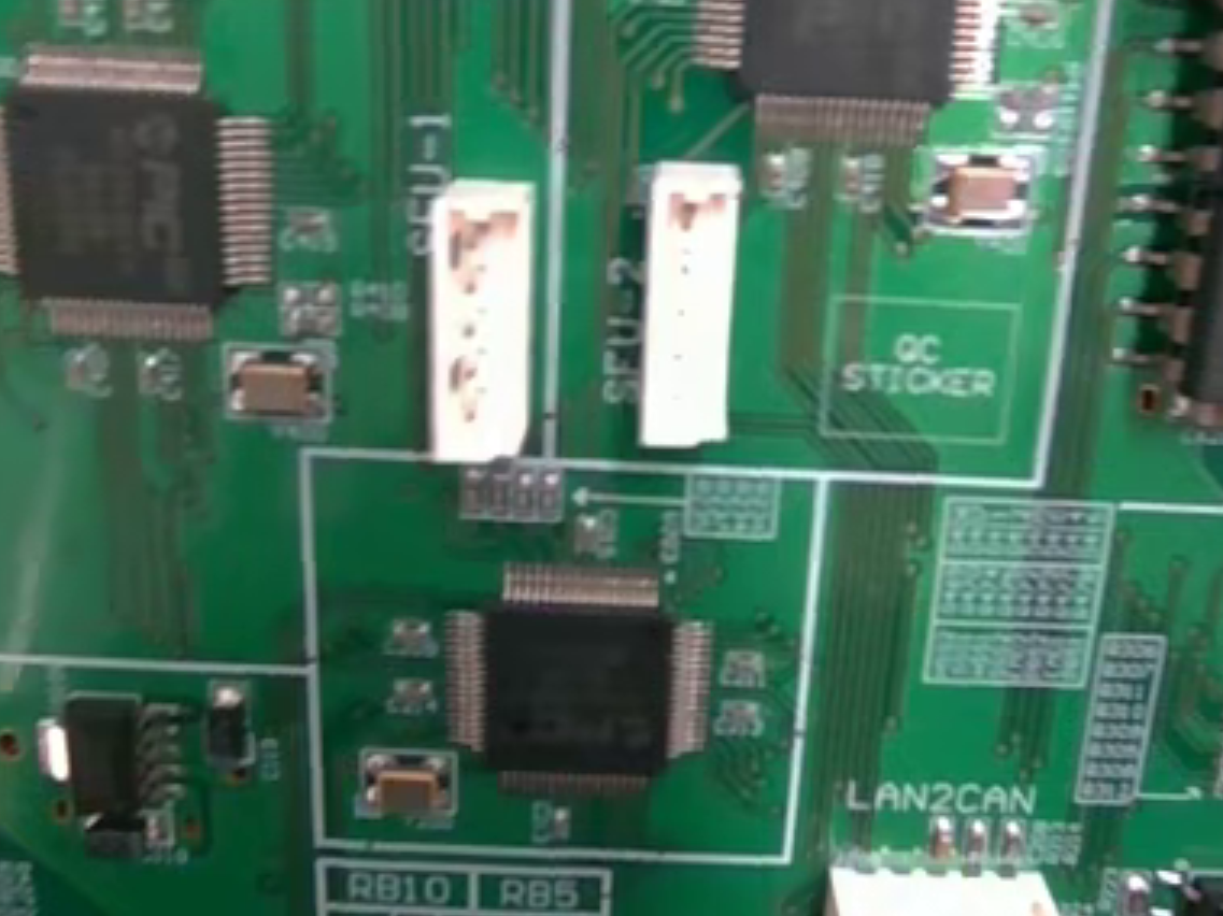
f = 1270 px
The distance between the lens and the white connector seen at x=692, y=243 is 2.3 inches.
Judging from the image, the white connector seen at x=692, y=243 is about 0.5 inches long.
